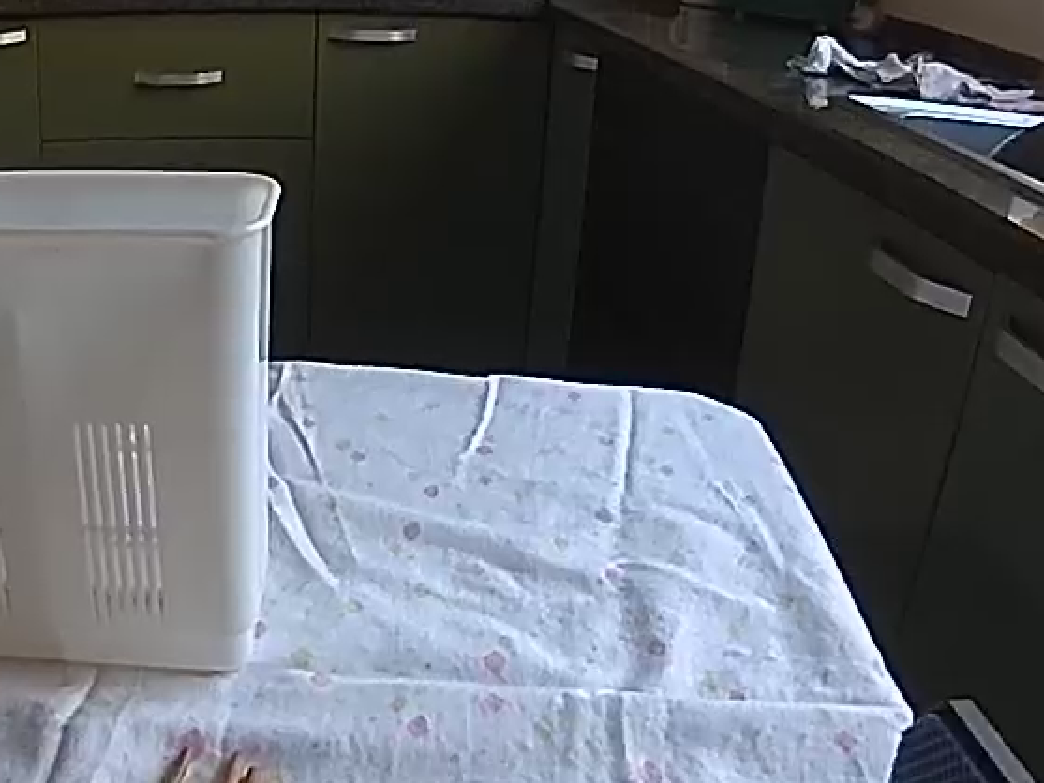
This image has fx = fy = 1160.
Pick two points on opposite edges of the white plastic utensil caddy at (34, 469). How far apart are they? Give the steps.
Physical span ~ 16.6 cm
Edge pixels: (28, 656), (44, 173)
Span in the image = sqrt((44 - 28)**2 + (656 - 173)**2) = 483 px
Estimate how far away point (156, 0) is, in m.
1.81
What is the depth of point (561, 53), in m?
1.86
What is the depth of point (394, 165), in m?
2.00
